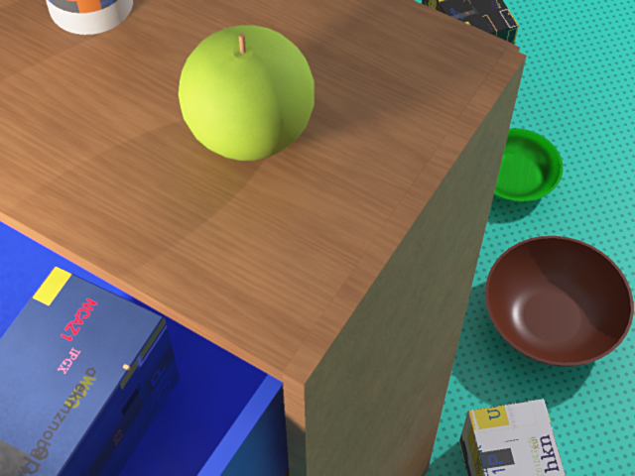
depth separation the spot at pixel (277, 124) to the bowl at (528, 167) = 740 mm
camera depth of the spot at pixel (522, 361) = 1090 mm
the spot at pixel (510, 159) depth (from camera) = 1215 mm
